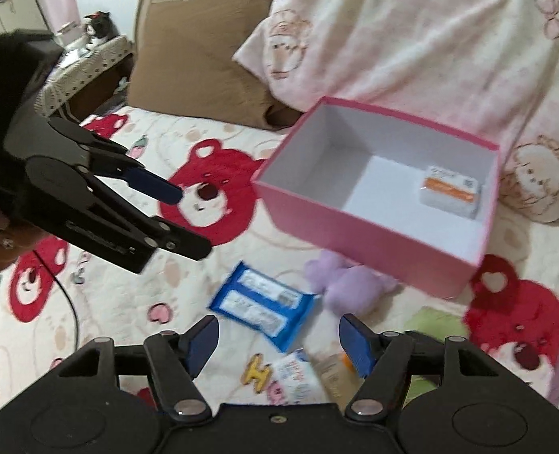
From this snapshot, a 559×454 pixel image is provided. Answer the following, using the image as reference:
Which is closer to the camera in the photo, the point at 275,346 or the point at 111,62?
the point at 275,346

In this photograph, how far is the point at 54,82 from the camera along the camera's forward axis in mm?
1005

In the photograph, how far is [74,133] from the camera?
0.183 metres

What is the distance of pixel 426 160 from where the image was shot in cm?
42.4

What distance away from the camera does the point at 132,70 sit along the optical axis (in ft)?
4.278

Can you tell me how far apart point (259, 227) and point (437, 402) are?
1.403 feet

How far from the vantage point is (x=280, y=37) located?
0.466m

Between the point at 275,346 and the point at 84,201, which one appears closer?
the point at 84,201

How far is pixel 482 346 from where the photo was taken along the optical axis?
0.283m

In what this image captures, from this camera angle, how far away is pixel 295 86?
20.00 inches

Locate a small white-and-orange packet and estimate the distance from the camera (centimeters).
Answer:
[451,190], 38.4 centimeters

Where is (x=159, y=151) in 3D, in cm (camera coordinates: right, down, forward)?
(-28.2, -18.3, 65.5)

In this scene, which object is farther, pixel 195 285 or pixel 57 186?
pixel 195 285

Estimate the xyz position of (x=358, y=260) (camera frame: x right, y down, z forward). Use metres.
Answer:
(0.104, 0.043, 0.382)

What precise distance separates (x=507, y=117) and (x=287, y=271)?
1.305 feet

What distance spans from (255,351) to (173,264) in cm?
20.1

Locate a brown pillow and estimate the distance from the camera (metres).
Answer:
(197,52), 0.612 metres

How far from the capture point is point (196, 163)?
0.595 m

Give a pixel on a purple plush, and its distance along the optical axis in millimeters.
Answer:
[346, 285], 346 millimeters

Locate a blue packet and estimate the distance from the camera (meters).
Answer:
[261, 305], 0.378 meters

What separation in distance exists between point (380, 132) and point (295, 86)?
183mm

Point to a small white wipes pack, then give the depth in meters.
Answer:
(297, 377), 0.309 meters

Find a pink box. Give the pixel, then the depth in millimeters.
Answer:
[362, 228], 313 millimeters
